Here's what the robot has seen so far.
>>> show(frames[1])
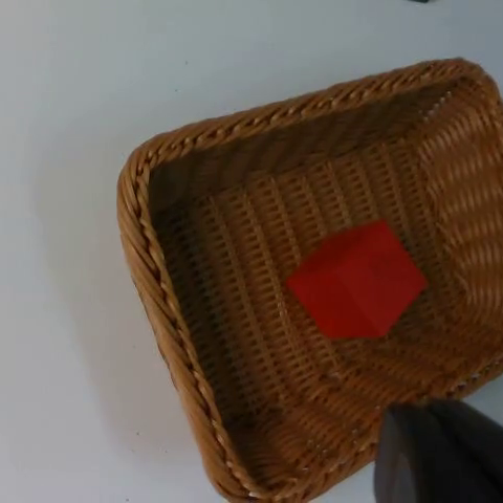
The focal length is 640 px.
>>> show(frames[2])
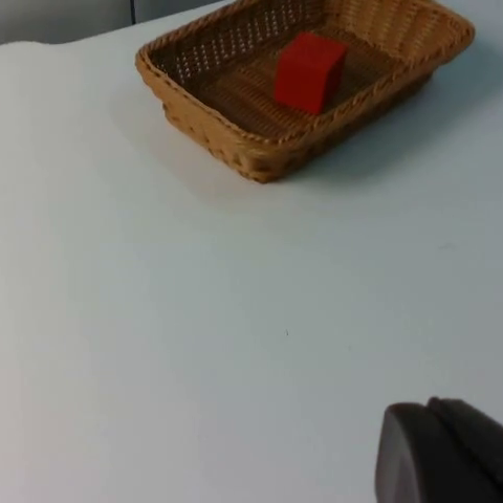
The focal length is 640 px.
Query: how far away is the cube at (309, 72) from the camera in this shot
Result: 592 mm
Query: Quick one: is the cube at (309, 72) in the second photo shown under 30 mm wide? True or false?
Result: False
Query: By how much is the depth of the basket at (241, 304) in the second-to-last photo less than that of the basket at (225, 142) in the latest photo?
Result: 158 mm
